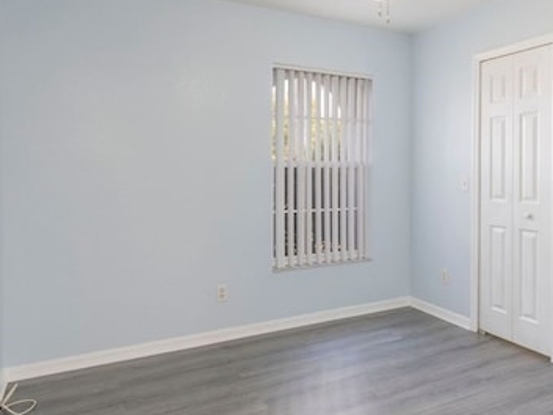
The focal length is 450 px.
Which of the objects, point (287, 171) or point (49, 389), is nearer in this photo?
point (49, 389)

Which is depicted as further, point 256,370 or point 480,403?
point 256,370

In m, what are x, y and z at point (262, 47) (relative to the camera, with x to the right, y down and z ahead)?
(-0.10, -1.30, 3.60)

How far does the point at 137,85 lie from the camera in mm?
3239

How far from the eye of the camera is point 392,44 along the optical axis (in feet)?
13.5

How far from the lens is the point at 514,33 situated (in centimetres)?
313

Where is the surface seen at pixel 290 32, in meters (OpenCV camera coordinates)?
(0.13, -1.47, 3.68)

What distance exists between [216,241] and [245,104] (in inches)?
43.3

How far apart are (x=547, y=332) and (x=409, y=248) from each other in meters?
1.49

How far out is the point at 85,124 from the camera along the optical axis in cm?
313

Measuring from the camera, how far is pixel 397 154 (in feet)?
13.9

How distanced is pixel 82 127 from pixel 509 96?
121 inches

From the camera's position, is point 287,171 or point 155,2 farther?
point 287,171

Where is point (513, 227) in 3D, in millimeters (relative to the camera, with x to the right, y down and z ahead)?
(1798, 150, 3293)

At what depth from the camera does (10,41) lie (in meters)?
2.93

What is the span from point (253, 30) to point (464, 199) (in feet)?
7.34

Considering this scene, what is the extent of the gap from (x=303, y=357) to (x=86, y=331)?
1472mm

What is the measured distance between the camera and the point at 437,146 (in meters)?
3.95

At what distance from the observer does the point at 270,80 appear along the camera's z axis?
3.64 metres

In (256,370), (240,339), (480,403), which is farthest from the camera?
(240,339)

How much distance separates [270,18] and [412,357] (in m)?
2.82

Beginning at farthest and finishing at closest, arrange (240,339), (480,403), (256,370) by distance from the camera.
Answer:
(240,339) > (256,370) > (480,403)

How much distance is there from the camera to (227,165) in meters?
3.56
